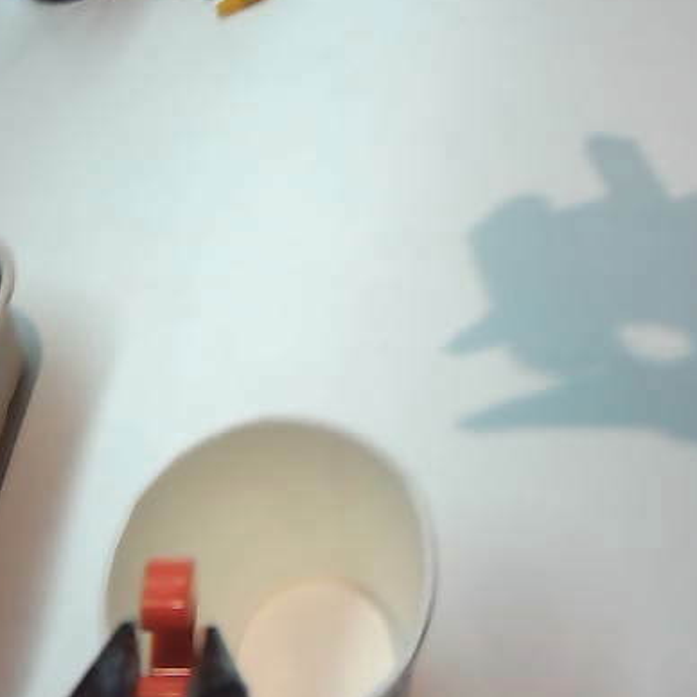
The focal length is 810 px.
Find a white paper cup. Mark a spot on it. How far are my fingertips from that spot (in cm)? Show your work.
Where the fingertips would meet: pixel (165, 661), depth: about 9.5 cm
White paper cup: pixel (308, 538), depth: about 23.1 cm
Forward = object depth - fingertip depth = 23.1 - 9.5 = 13.6 cm
Right of the fingertips: about 2.7 cm
Down from the fingertips: about 2.0 cm
Straight-line distance = sqrt(forward^2 + right^2 + down^2) = sqrt(13.6^2 + 2.7^2 + 2.0^2) = 14.0 cm
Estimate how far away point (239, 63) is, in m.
0.432
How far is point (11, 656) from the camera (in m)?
0.267
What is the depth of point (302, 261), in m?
0.340
